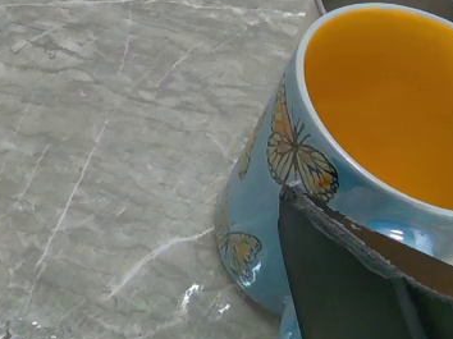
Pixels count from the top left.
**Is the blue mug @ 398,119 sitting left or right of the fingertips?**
Right

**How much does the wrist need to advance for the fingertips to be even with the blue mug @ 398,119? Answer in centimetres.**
Roughly 5.6 centimetres

